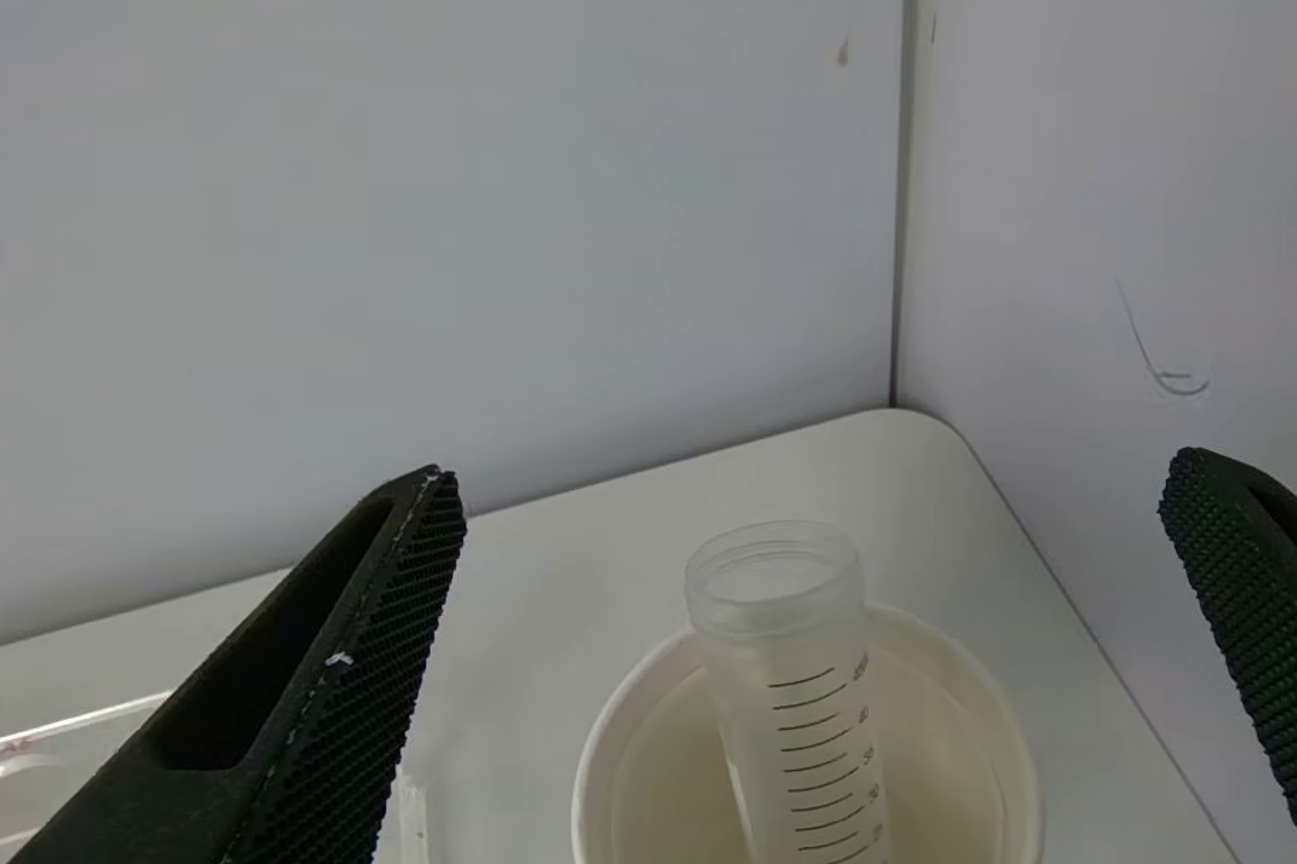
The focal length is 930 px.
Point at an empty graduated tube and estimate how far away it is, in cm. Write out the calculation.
Pixel: (805, 742)
Opposite edges: (732, 782), (877, 754)
Apparent size = sqrt((877 - 732)**2 + (782 - 754)**2) = 148 px
Actual size ~ 2.7 cm
Distance from the camera = focal length * actual size / apparent size = 930 * 2.7 / 148 = 17.0 cm
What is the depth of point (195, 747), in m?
0.082
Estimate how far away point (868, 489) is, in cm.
31.6
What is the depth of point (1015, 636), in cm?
27.2
